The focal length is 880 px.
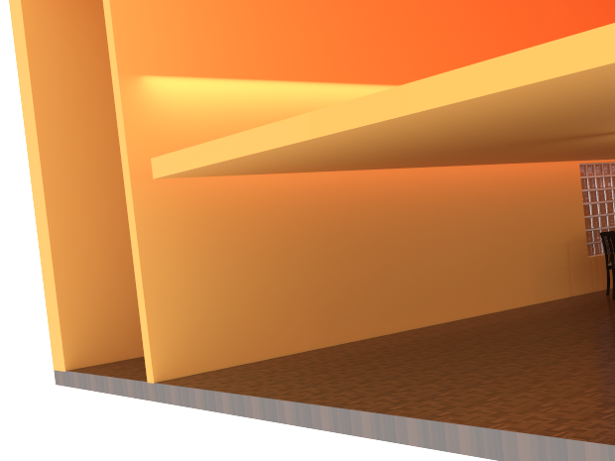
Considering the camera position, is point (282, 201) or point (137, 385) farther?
point (282, 201)

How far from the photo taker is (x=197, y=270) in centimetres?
800

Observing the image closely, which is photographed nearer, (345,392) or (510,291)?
(345,392)

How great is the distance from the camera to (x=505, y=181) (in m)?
10.5

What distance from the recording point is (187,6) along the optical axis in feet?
26.7

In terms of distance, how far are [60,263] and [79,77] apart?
1.98 m

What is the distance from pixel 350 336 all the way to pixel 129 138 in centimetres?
298

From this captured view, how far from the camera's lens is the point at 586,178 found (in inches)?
453

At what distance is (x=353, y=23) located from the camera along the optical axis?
30.4ft

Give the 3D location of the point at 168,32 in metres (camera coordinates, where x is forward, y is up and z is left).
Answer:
(8.01, 1.75, 1.23)

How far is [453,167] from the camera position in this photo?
1001cm

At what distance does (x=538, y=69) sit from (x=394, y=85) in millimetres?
5518

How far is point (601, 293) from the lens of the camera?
36.3 ft

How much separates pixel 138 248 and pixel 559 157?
15.8 ft

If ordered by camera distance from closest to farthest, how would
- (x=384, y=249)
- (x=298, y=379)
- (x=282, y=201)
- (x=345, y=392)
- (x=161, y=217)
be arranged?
(x=345, y=392) → (x=298, y=379) → (x=161, y=217) → (x=282, y=201) → (x=384, y=249)

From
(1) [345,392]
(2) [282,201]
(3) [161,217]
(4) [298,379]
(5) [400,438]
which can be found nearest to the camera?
(5) [400,438]

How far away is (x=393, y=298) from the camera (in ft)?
30.6

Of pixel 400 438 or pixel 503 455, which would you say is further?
pixel 400 438

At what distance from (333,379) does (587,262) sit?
5864 millimetres

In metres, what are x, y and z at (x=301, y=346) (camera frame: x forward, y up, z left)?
(8.60, -1.14, 0.06)

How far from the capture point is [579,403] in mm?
4843

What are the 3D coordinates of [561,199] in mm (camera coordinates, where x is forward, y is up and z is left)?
(11139, 400, -3274)

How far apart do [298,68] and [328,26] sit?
2.08 feet
